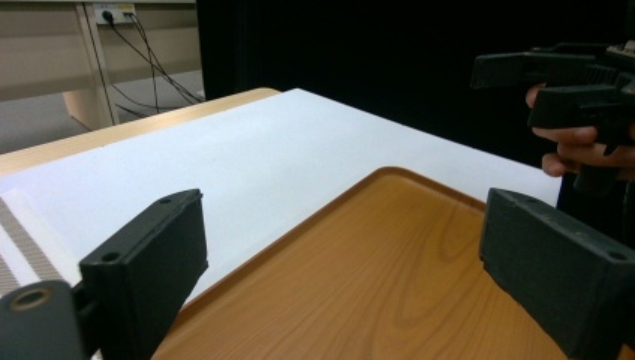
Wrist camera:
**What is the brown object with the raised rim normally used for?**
It is normally used for carrying or serving food, drinks and other items.

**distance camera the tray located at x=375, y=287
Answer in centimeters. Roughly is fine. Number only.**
28

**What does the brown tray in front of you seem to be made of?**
Wood or a wood-look material

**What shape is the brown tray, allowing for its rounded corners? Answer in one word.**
Rectangular

